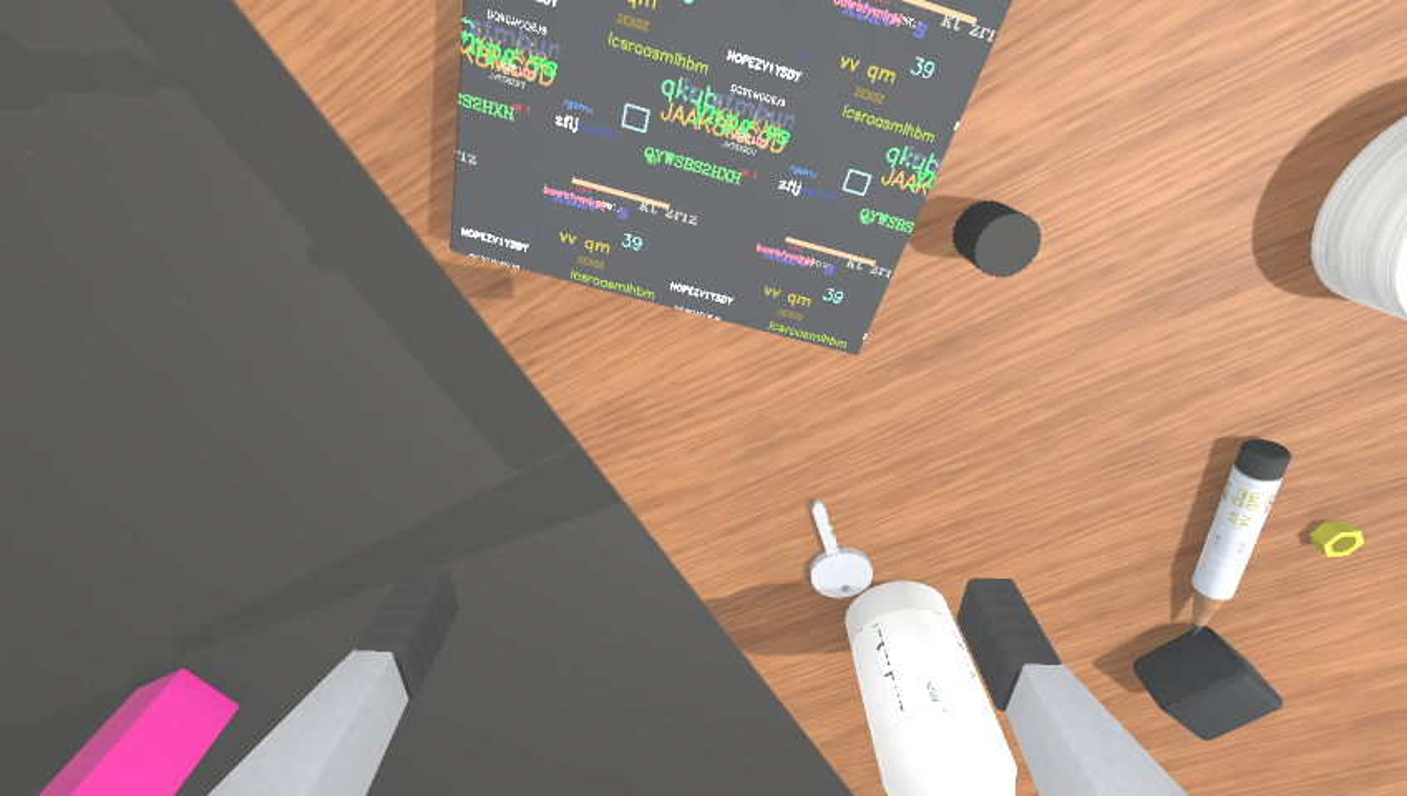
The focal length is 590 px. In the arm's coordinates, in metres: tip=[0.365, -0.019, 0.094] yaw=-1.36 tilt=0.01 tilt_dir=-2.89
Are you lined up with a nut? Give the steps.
Nut: pixel (1336, 538)
Spot straight below the gripper: (711, 306)
Gap right in the picture ≈ 0.246 m
Gap up in the picture ≈ -0.089 m
Picture right, in the arm's axes = (cos(yaw), sin(yaw)) = (cos(-1.36), sin(-1.36)) = (0.209, -0.978)
Picture up, in the arm's axes = (-sin(yaw), cos(yaw)) = (0.978, 0.209)
Move = gap right * picture right + gap up * picture up = 0.246 * (0.209, -0.978) + (-0.089) * (0.978, 0.209) = (-0.036, -0.259) m
Target = tip + move = (0.365, -0.019) + (-0.036, -0.259) = (0.329, -0.278) m
Distance to move = sqrt((-0.036)^2 + (-0.259)^2) = 0.261 m
Lined up (within 0.02 m)? 0.261 >= 0.02, so no
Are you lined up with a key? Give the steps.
Key: pixel (837, 563)
Spot straight below the gripper: (711, 306)
Gap right in the picture ≈ 0.054 m
Gap up in the picture ≈ -0.111 m
Picture right, in the arm's axes = (cos(yaw), sin(yaw)) = (cos(-1.36), sin(-1.36)) = (0.209, -0.978)
Picture up, in the arm's axes = (-sin(yaw), cos(yaw)) = (0.978, 0.209)
Move = gap right * picture right + gap up * picture up = 0.054 * (0.209, -0.978) + (-0.111) * (0.978, 0.209) = (-0.097, -0.076) m
Target = tip + move = (0.365, -0.019) + (-0.097, -0.076) = (0.268, -0.095) m
Distance to move = sqrt((-0.097)^2 + (-0.076)^2) = 0.123 m
Lined up (within 0.02 m)? 0.123 >= 0.02, so no
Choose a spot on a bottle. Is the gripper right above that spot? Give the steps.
Bottle: pixel (925, 697)
Spot straight below the gripper: (711, 306)
Gap right in the picture ≈ 0.078 m
Gap up in the picture ≈ -0.126 m
Picture right, in the arm's axes = (cos(yaw), sin(yaw)) = (cos(-1.36), sin(-1.36)) = (0.209, -0.978)
Picture up, in the arm's axes = (-sin(yaw), cos(yaw)) = (0.978, 0.209)
Move = gap right * picture right + gap up * picture up = 0.078 * (0.209, -0.978) + (-0.126) * (0.978, 0.209) = (-0.107, -0.103) m
Target = tip + move = (0.365, -0.019) + (-0.107, -0.103) = (0.258, -0.122) m
Distance to move = sqrt((-0.107)^2 + (-0.103)^2) = 0.149 m
Lined up (within 0.02 m)? 0.149 >= 0.02, so no
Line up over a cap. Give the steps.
Cap: pixel (996, 237)
Spot straight below the gripper: (711, 306)
Gap right in the picture ≈ 0.080 m
Gap up in the picture ≈ 0.028 m
Picture right, in the arm's axes = (cos(yaw), sin(yaw)) = (cos(-1.36), sin(-1.36)) = (0.209, -0.978)
Picture up, in the arm's axes = (-sin(yaw), cos(yaw)) = (0.978, 0.209)
Move = gap right * picture right + gap up * picture up = 0.080 * (0.209, -0.978) + 0.028 * (0.978, 0.209) = (0.044, -0.072) m
Target = tip + move = (0.365, -0.019) + (0.044, -0.072) = (0.409, -0.091) m
Distance to move = sqrt(0.044^2 + (-0.072)^2) = 0.084 m
Lined up already (within 0.02 m)? 0.084 >= 0.02, so no
